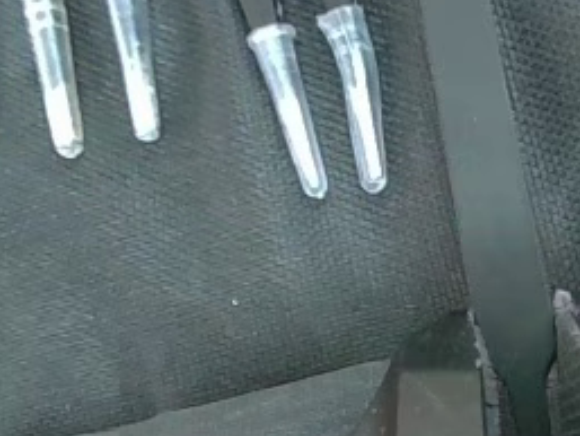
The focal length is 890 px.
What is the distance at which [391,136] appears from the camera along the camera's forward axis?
0.122 meters

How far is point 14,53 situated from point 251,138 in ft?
0.138

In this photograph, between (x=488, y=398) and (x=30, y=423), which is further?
(x=30, y=423)

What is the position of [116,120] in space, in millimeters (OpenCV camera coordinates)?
(-25, -14, 137)

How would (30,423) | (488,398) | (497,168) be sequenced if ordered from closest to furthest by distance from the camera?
(488,398) → (497,168) → (30,423)

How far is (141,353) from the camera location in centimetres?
12.9

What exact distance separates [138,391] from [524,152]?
2.46 inches

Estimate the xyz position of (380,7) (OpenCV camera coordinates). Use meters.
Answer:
(0.013, -0.030, 0.125)

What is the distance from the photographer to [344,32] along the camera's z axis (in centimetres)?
12.5

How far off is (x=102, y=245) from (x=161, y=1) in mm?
37

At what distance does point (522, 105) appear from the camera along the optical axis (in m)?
0.115

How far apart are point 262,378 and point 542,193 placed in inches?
1.77

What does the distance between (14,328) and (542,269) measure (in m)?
0.078

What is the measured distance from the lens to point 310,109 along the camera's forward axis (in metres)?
0.126

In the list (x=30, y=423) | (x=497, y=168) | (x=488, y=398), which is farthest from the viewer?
(x=30, y=423)

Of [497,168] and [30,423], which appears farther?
[30,423]

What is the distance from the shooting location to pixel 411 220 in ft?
0.389

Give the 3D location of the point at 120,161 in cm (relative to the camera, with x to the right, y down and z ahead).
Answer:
(-2.4, -0.8, 13.5)

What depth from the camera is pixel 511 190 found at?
4.12 inches

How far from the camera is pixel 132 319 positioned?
130 mm

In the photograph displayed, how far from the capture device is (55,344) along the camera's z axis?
0.134 m
